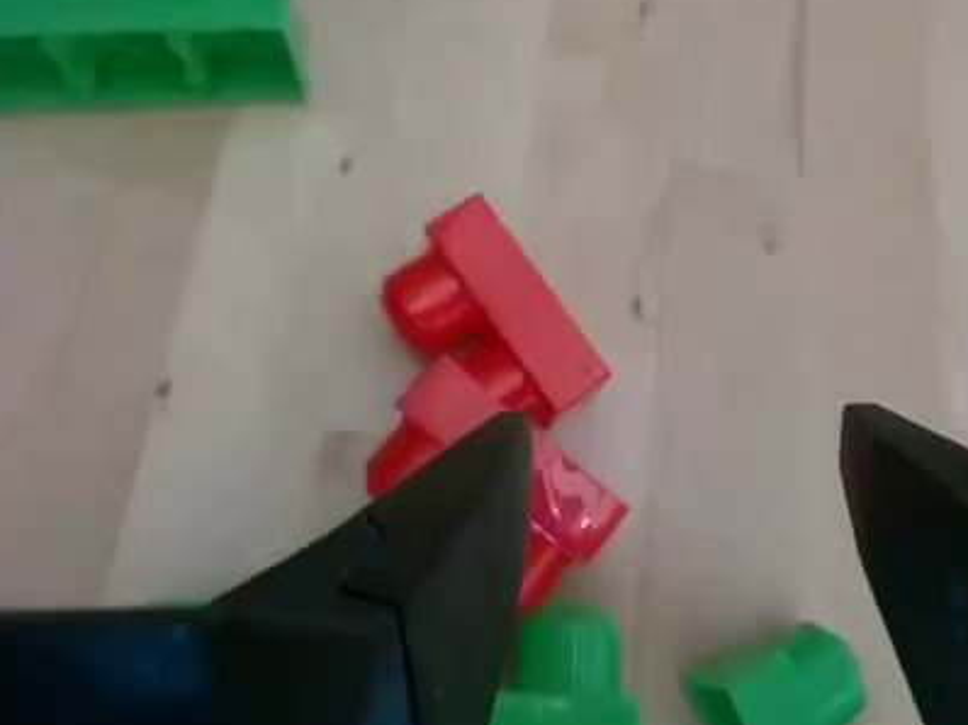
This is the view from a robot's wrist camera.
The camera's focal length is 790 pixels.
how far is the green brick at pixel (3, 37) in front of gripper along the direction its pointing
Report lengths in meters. 0.125 meters
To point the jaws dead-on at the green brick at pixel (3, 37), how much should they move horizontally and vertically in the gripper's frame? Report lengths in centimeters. left: 17.2 centimeters, up: 5.0 centimeters
